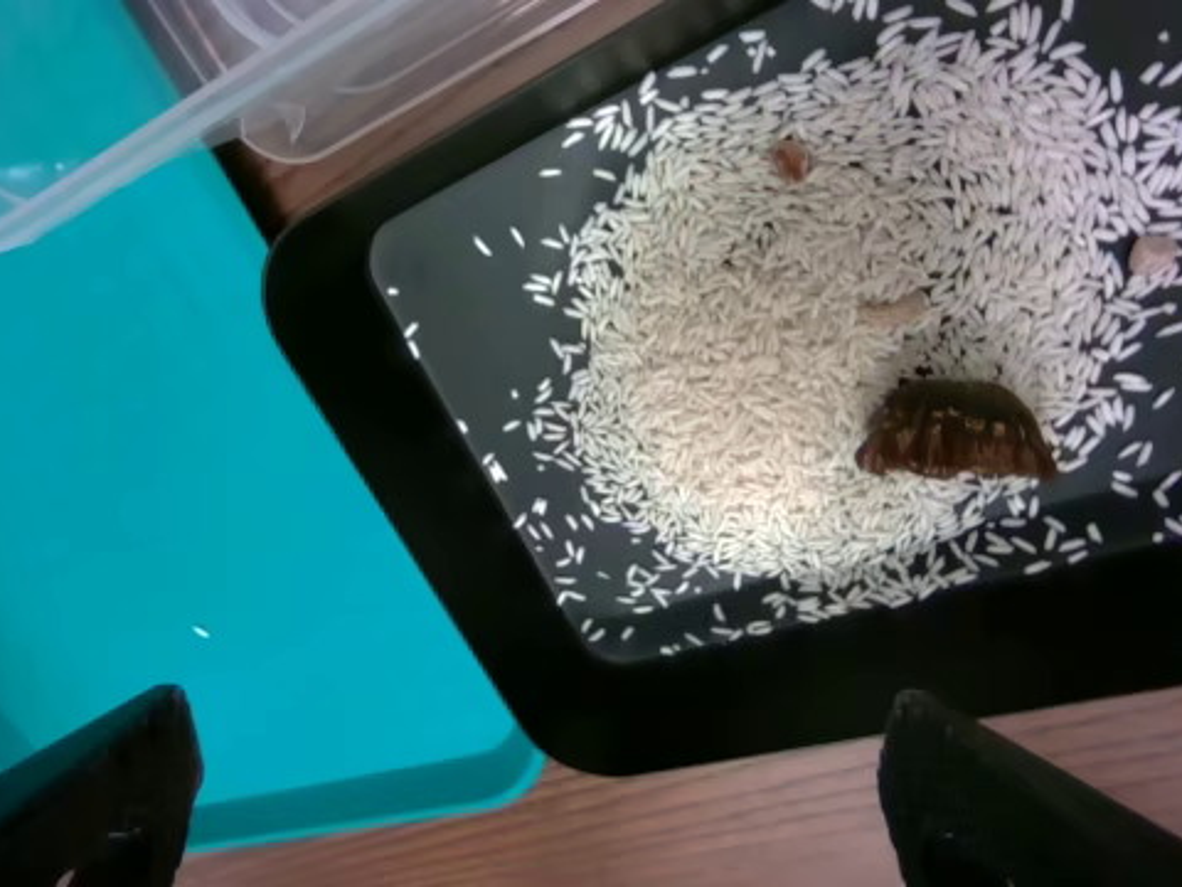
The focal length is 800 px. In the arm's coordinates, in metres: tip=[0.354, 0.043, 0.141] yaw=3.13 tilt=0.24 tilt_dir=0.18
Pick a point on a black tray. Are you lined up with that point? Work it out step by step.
Black tray: at (1173, 614)
Spot straight below the gripper: (660, 336)
Offset right in the picture ≈ 0.138 m
Offset up in the picture ≈ -0.059 m
Picture right, in the arm's axes = (cos(yaw), sin(yaw)) = (cos(3.13), sin(3.13)) = (-1.000, 0.012)
Picture up, in the arm's axes = (-sin(yaw), cos(yaw)) = (-0.012, -1.000)
Move = offset right · picture right + offset up · picture up = 0.138 · (-1.000, 0.012) + (-0.059) · (-0.012, -1.000) = (-0.137, 0.061) m
Goal = tip + move = (0.354, 0.043) + (-0.137, 0.061) = (0.217, 0.104) m
Length of the move = √((-0.137)² + 0.061²) = 0.150 m
Lined up (within 0.02 m)? 0.150 ≥ 0.02, so no
